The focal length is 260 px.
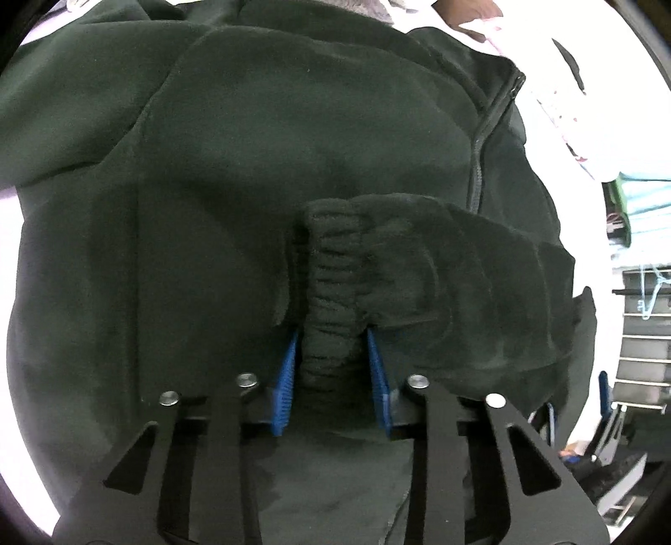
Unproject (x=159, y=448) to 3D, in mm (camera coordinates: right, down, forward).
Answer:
(-45, 46, 45)

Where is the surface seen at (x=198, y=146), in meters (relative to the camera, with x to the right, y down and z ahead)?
(-0.055, -0.053, 0.088)

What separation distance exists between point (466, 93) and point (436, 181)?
11.3 cm

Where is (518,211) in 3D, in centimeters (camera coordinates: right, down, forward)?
(18.4, -6.2, 20.0)

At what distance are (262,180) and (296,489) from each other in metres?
0.165

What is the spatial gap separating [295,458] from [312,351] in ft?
0.222

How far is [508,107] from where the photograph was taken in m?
0.163

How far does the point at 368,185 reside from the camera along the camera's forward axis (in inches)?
5.03

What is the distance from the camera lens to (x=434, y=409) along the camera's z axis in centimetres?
6.4

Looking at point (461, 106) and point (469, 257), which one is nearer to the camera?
point (469, 257)

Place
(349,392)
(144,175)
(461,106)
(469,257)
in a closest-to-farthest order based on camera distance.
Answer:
1. (144,175)
2. (349,392)
3. (469,257)
4. (461,106)

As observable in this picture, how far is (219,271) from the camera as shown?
9.7 cm

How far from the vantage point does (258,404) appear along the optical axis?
0.070 m

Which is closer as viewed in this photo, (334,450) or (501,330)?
(334,450)

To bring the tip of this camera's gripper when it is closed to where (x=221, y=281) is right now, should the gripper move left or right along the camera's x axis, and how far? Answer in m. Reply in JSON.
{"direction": "left", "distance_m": 0.044}

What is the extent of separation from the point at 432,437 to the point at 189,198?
0.116m

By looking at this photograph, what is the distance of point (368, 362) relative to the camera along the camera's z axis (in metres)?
0.110

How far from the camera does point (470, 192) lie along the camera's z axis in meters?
0.172

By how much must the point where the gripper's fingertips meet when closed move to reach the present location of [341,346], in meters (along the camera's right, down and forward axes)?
(0.005, -0.005, -0.025)

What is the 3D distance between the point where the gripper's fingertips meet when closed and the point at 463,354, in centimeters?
7.9

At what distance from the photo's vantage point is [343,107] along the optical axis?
11.7cm

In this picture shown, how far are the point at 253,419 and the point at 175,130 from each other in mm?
115

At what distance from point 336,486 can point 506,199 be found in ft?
0.892

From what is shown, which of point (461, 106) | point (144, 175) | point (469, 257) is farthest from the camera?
point (461, 106)

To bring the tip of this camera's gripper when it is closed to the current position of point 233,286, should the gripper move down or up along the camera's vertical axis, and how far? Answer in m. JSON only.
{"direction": "up", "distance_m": 0.029}

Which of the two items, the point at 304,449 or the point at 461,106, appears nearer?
the point at 304,449

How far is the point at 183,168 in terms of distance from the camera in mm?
86
